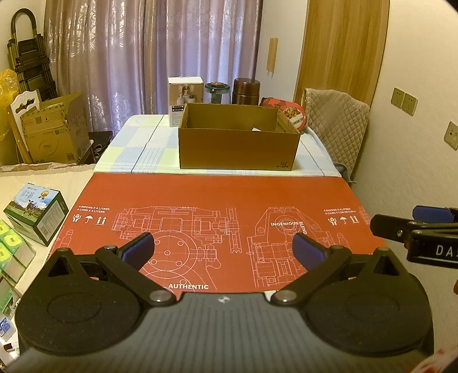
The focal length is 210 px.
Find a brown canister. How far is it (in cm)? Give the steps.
Pixel: (246, 90)
Endpoints: (232, 90), (259, 92)
Size in pixels = √((259 − 232)² + (92 − 90)²) = 27 px
Physical size ≈ 10.6 cm
Depth = focal length × physical size ÷ size in pixels = 210 × 10.6 ÷ 27 = 82.4 cm
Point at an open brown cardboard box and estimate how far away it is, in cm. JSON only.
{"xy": [239, 149], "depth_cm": 56.8}
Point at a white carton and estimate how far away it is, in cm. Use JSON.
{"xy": [185, 93], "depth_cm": 74.2}
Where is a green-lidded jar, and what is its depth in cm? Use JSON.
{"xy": [217, 92], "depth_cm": 77.0}
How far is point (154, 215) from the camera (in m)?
0.46
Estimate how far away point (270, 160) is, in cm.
59.9
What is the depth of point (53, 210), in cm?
64.1
